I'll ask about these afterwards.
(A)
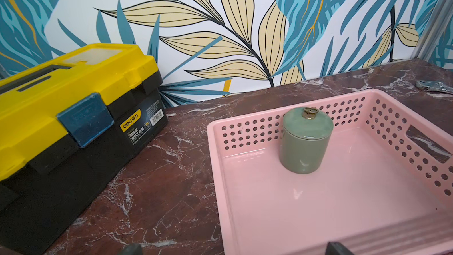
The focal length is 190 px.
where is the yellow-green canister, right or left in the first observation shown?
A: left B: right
B
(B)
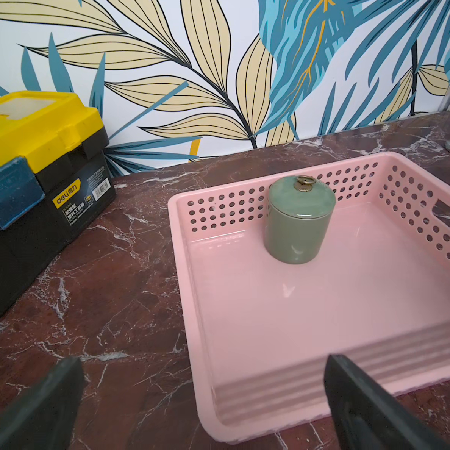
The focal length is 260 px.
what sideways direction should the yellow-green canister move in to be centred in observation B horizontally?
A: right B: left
B
